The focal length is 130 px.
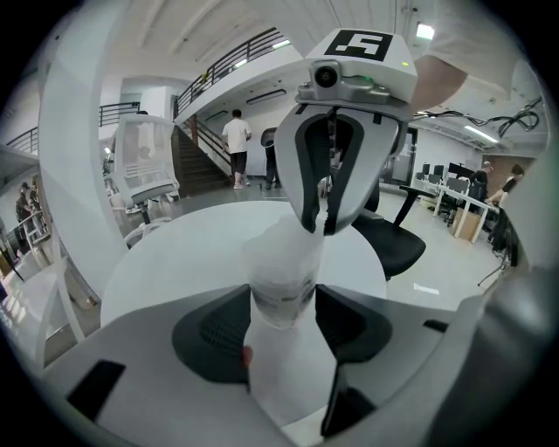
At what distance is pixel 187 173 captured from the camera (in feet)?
8.25

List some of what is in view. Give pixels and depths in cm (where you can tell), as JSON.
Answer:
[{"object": "distant staircase", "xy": [196, 157], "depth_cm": 303.6}, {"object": "translucent cotton swab container", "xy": [282, 274]}]

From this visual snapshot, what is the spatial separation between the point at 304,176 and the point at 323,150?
0.182ft

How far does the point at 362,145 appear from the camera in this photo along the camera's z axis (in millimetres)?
86

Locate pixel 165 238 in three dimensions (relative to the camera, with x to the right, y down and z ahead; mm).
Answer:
(-267, 38, 244)

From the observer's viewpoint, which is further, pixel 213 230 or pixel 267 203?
pixel 267 203

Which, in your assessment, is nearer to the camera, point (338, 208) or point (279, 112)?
point (338, 208)

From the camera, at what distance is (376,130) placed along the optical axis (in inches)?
3.44

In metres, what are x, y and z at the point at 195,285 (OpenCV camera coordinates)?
(-0.125, 0.092, 0.161)

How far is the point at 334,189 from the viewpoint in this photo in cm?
8.8

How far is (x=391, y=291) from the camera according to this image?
0.74m

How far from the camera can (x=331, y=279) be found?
166 mm

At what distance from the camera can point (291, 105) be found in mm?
2690

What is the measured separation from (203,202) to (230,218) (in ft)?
6.27

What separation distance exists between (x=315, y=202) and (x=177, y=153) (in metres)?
2.74

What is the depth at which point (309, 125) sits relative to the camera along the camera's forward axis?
0.10 metres

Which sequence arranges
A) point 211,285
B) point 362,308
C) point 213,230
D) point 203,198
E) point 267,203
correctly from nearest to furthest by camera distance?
point 362,308
point 211,285
point 213,230
point 267,203
point 203,198

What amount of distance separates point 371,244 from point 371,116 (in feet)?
2.17
